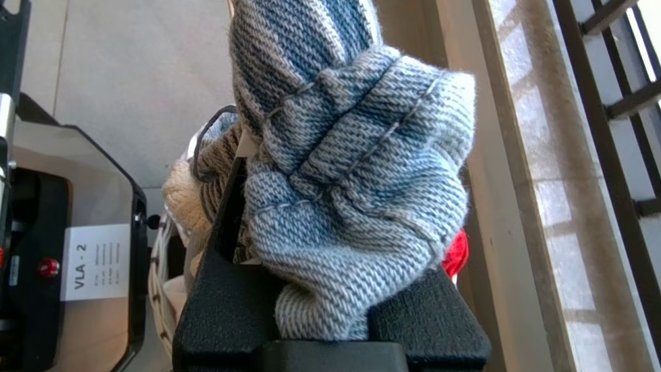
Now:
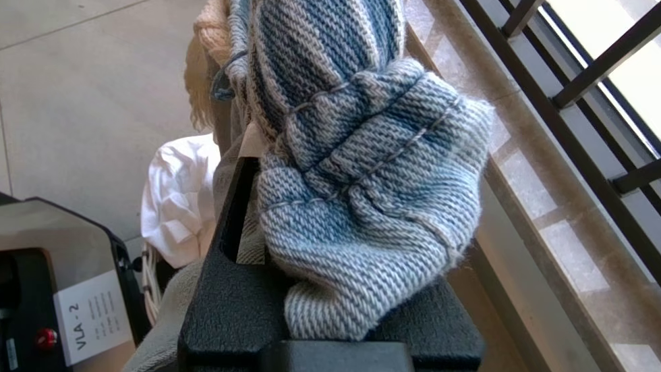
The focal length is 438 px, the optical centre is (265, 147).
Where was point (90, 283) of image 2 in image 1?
[102, 229]
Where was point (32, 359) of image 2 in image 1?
[31, 283]
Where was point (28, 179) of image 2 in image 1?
[73, 99]
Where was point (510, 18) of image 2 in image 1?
[622, 101]
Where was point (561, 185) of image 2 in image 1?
[610, 294]
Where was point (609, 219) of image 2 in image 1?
[651, 349]
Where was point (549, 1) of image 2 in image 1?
out of view
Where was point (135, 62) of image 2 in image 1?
[207, 12]
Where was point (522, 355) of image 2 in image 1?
out of view
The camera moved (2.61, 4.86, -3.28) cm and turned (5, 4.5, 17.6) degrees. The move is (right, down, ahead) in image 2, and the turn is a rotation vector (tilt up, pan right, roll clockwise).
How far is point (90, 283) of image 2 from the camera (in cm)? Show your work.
In image 1: (102, 229)
Lens distortion: small
Without the rotation = (102, 229) rotated by (-5, -4.5, -17.6) degrees = (98, 326)
Disparity in y = 326 - 283 = 43 px
Pixels from centre = 326 - 147 = 179 px
Depth = (focal length * move down - pixels from centre * move ahead) / disparity = (438 * 4.86 - 179 * (-3.28)) / 43 = (2128.68 - (-587.12)) / 43 = 2715.8 / 43 = 63.2 cm
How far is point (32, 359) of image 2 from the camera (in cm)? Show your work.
In image 1: (31, 283)
Lens distortion: small
Without the rotation = (31, 283) rotated by (-5, -4.5, -17.6) degrees = (39, 409)
Disparity in y = 409 - 359 = 50 px
Pixels from centre = 409 - 147 = 262 px
Depth = (focal length * move down - pixels from centre * move ahead) / disparity = (438 * 4.86 - 262 * (-3.28)) / 50 = (2128.68 - (-859.36)) / 50 = 2988.04 / 50 = 59.8 cm
